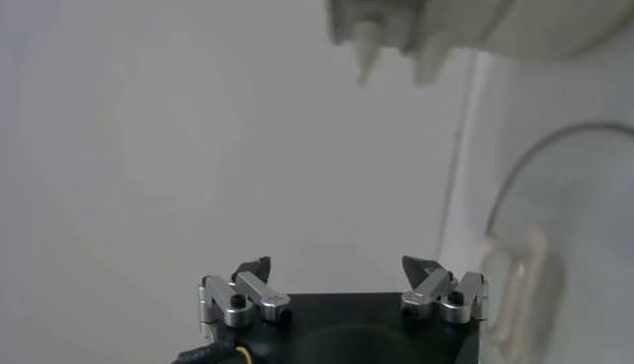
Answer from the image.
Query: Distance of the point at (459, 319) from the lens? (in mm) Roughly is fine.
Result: 150 millimetres
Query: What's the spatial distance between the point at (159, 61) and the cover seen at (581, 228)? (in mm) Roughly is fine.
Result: 664 millimetres
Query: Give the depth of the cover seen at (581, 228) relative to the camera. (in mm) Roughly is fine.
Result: 252 millimetres
